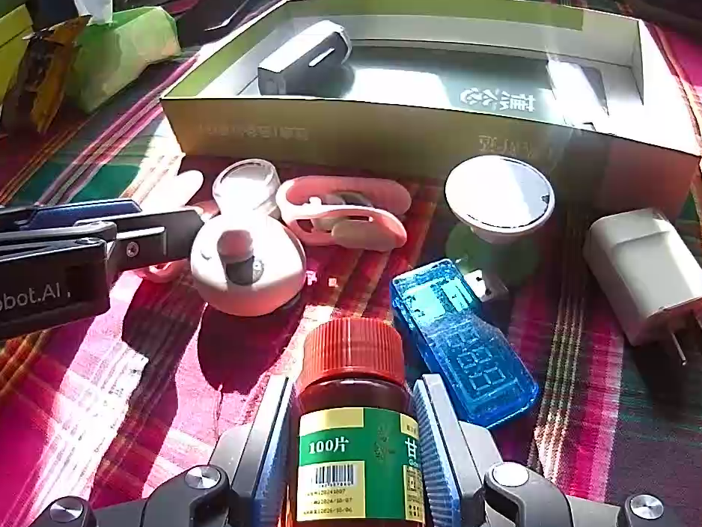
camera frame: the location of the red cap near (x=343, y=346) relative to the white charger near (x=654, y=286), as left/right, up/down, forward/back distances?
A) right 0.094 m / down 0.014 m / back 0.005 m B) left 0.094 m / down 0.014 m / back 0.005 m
B
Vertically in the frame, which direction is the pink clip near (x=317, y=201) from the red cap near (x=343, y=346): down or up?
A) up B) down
A
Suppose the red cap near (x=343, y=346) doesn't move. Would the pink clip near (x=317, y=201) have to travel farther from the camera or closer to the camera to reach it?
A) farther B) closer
B
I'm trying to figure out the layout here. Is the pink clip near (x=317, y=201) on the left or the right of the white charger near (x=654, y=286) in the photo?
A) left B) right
A
